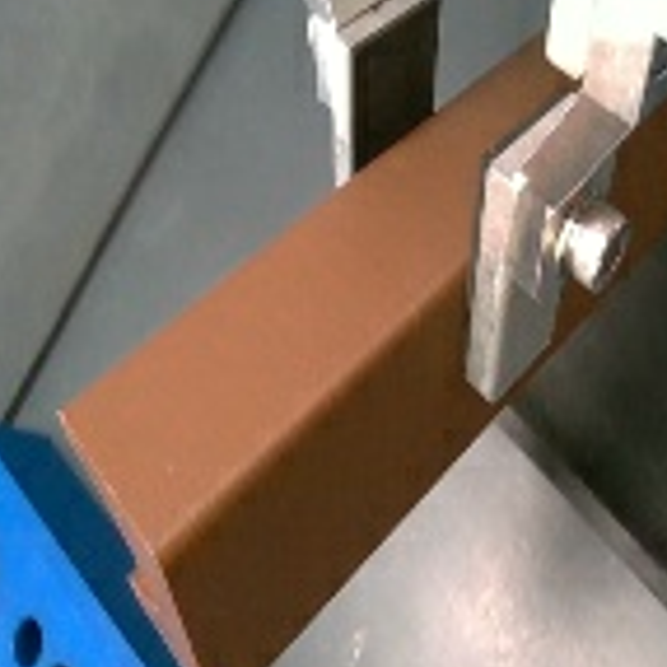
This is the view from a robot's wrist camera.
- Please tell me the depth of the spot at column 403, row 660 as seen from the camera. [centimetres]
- 31.0 cm from the camera.
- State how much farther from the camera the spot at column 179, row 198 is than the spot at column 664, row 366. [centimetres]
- 14.1 cm behind.
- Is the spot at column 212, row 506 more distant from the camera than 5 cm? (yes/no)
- yes
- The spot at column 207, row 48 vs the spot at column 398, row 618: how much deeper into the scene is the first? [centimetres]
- Something like 10.5 cm.
